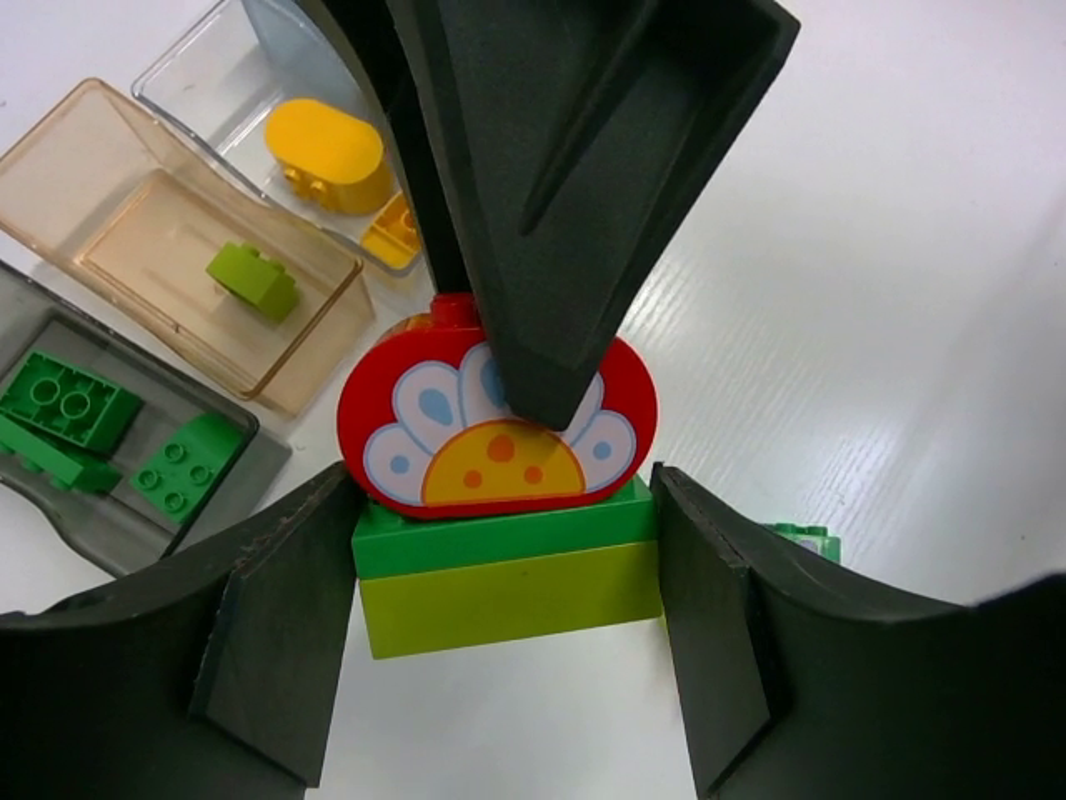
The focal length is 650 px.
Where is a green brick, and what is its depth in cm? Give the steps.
Location: (390, 542)
Edges: (354, 543), (653, 506)
Size in the image = √((653 − 354)² + (543 − 506)²) = 301 px
Real size ≈ 6.1 cm
Distance = focal length × real size ÷ size in the image = 650 × 6.1 ÷ 301 = 13.2 cm
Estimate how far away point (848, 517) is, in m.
0.341
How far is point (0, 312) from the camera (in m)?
0.316
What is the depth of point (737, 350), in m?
0.358
